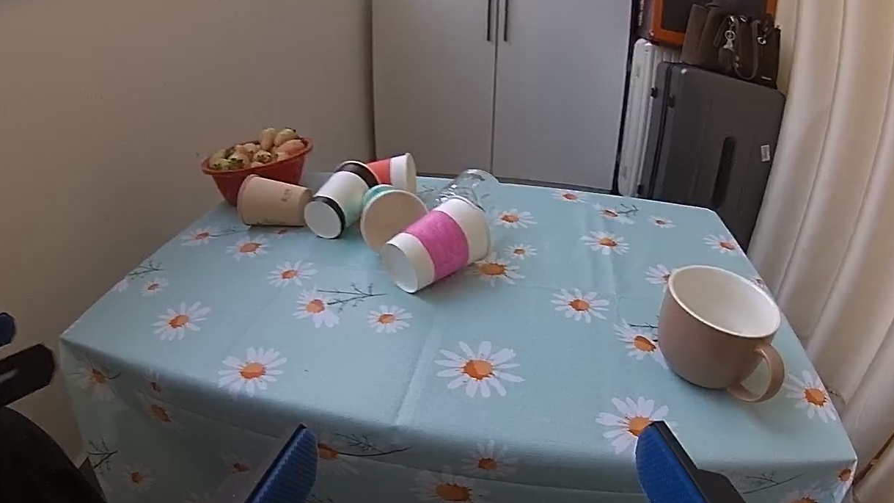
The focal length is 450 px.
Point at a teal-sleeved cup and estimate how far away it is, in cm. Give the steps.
Location: (393, 214)
Endpoints: (361, 232), (411, 192)
Size in the image = sqrt((411 - 361)**2 + (232 - 192)**2) = 64 px
True size ~ 7.0 cm
Distance from the camera = focal length * true size / size in the image = 450 * 7.0 / 64 = 49.2 cm
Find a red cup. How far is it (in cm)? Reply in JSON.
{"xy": [395, 170], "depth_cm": 57.7}
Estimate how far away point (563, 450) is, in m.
0.290
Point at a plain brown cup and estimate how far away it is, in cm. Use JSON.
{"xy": [274, 202], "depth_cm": 53.2}
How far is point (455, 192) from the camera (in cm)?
49.0
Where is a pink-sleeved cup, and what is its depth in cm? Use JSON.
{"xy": [439, 251], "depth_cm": 42.1}
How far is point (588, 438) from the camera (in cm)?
29.7
